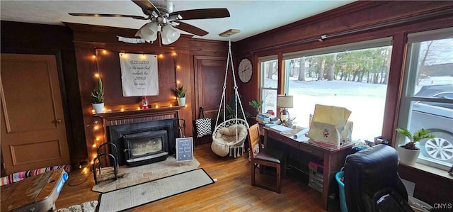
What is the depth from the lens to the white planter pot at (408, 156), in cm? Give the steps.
Edges: (397, 150), (420, 150)
True span across the line of sight: about 23.2 cm
Apparent span = 420 - 397 = 23 px
Focal length: about 190 px
Distance from the camera = focal length * true span / apparent span = 190 * 23.2 / 23 = 191.7 cm
